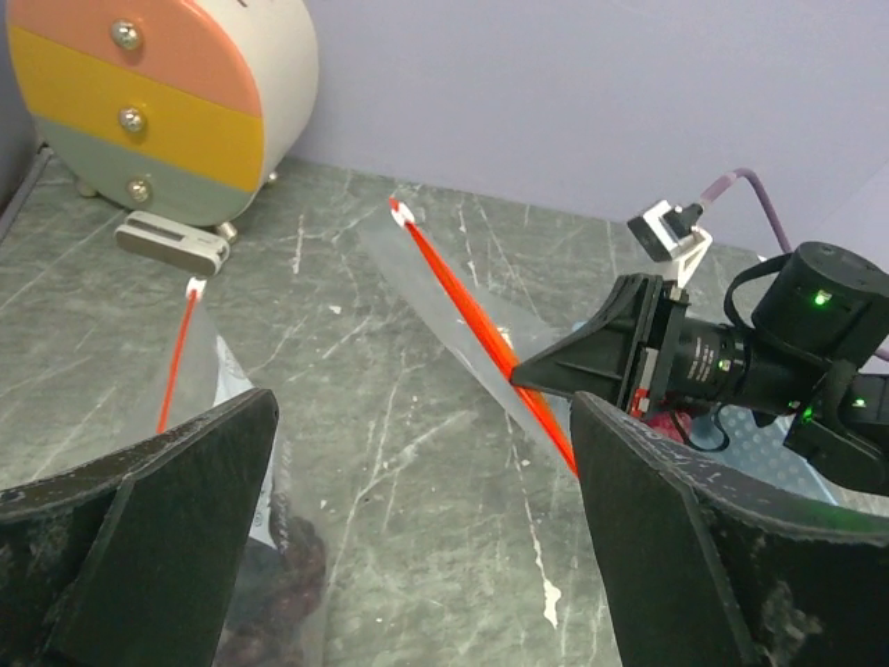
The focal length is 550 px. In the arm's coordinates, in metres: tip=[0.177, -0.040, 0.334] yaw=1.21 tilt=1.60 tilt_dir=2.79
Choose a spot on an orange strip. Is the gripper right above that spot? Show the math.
Orange strip: pixel (479, 323)
Spot straight below the gripper: (310, 629)
Error right in the image ≈ 0.078 m
Error up in the image ≈ 0.191 m
Image right, in the arm's axes = (cos(yaw), sin(yaw)) = (cos(1.21), sin(1.21)) = (0.353, 0.936)
Image up, in the arm's axes = (-sin(yaw), cos(yaw)) = (-0.936, 0.353)
Move = error right × image right + error up × image up = 0.078 × (0.353, 0.936) + 0.191 × (-0.936, 0.353) = (-0.151, 0.140) m
New position = tip + move = (0.177, -0.040) + (-0.151, 0.140) = (0.026, 0.100) m
Distance to move = √((-0.151)² + 0.140²) = 0.206 m
Lined up (within 0.02 m)? 0.206 ≥ 0.02, so no
